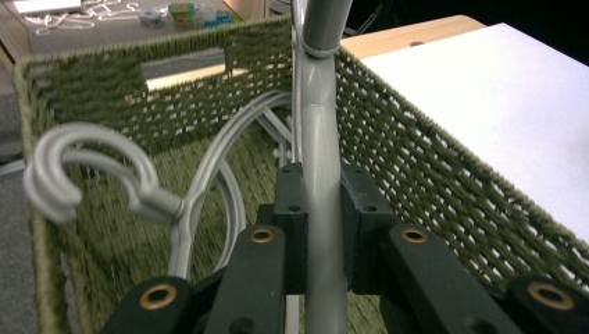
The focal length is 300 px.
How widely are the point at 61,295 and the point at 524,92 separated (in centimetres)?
64.2

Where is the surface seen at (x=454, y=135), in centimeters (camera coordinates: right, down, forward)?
(21.9, -4.3, 40.9)

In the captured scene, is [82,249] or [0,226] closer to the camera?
[82,249]

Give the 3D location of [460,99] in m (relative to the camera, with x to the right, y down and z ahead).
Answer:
(0.259, -0.106, 0.468)

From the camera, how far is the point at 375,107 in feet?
0.89

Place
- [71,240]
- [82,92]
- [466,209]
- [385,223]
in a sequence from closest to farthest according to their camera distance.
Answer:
[385,223] < [71,240] < [466,209] < [82,92]

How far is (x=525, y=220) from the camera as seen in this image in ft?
0.63

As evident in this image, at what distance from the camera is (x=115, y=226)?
26.5cm

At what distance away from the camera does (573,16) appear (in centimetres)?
93.0

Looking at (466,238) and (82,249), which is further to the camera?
(466,238)

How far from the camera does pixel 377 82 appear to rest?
26.1 cm

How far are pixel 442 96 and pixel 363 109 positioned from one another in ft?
0.81

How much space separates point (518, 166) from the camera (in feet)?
1.27

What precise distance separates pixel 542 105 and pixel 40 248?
0.64 metres

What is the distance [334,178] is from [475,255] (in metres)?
0.20

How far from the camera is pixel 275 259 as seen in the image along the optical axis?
2.45 inches

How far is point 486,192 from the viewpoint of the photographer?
209 millimetres
